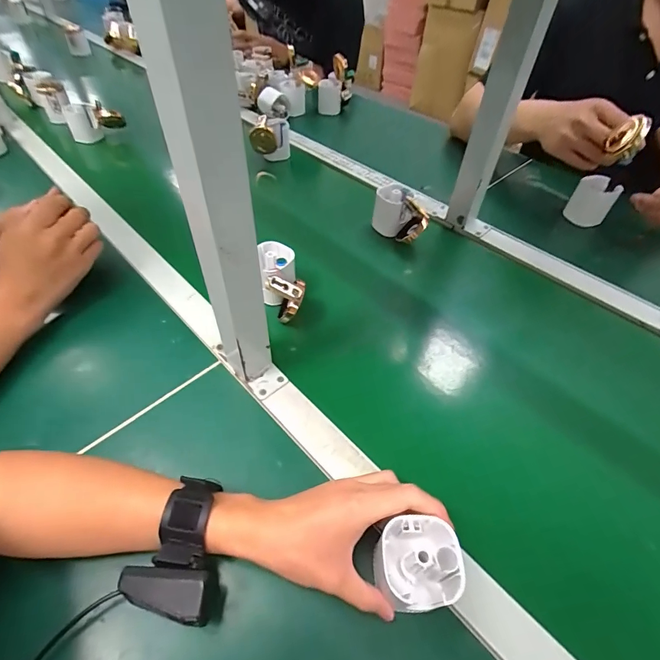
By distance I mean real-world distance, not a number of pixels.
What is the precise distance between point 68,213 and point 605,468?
2.345 ft

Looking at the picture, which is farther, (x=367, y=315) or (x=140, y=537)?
(x=367, y=315)

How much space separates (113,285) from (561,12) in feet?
3.22

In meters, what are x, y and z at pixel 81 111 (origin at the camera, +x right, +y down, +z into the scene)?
(-0.552, -0.485, 0.817)

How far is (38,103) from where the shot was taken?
0.94m

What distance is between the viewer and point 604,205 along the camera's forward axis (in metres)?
0.65

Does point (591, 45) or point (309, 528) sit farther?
point (591, 45)

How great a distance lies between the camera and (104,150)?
34.29 inches

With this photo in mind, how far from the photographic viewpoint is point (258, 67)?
1062 millimetres

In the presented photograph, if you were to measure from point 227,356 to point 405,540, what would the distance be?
0.873 feet

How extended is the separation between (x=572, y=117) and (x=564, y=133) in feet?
0.11

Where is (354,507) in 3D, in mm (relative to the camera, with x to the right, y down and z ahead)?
(18, 132, 285)

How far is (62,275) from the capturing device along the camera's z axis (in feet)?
1.46

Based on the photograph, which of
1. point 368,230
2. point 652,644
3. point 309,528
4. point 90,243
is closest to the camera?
point 309,528

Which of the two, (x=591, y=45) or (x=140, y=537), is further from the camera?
(x=591, y=45)

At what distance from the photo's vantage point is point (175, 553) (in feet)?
0.93

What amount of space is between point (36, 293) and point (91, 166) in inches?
25.05

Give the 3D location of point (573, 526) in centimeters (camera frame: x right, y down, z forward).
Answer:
(26.4, 21.4, 42.3)

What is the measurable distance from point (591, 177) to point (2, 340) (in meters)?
0.88

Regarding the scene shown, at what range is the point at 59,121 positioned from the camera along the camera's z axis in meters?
0.89

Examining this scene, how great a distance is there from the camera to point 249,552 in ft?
0.92

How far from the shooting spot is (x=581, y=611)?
0.39 metres

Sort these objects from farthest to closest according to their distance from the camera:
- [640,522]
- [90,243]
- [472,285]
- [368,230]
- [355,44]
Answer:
[355,44]
[368,230]
[472,285]
[90,243]
[640,522]
